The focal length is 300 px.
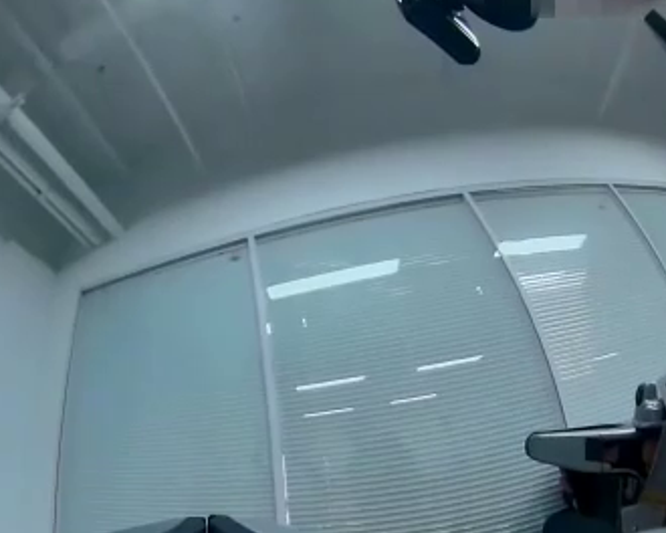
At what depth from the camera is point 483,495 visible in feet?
2.994

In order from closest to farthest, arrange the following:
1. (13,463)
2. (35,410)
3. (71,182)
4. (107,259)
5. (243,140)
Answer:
(13,463)
(35,410)
(71,182)
(107,259)
(243,140)

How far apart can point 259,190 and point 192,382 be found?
120.7 centimetres

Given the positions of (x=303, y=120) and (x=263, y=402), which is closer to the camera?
(x=263, y=402)

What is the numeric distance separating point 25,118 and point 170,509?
197.6cm

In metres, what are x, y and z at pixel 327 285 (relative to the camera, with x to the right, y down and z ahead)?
(-0.021, 0.085, 1.448)

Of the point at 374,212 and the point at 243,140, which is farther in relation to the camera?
the point at 243,140

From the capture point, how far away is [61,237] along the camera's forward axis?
179.0 centimetres

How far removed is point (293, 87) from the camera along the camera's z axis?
7.957 feet

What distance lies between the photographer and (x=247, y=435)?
1.016 meters

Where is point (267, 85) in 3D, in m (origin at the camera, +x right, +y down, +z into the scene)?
(-0.405, -1.419, 2.346)

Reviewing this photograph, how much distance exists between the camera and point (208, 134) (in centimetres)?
240.2

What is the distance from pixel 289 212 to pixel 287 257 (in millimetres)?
297

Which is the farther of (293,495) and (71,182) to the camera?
(71,182)

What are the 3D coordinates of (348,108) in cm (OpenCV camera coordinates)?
(16.5, -118.6, 241.0)

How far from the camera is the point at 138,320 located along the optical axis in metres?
1.363

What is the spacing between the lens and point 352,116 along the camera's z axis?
2328mm

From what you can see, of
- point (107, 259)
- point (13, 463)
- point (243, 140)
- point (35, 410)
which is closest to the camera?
point (13, 463)

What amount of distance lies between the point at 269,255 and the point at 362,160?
0.862 m

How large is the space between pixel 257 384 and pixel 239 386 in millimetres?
79

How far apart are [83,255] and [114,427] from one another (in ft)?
4.385

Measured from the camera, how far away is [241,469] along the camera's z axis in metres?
0.931

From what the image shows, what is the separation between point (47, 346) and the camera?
1.241 m
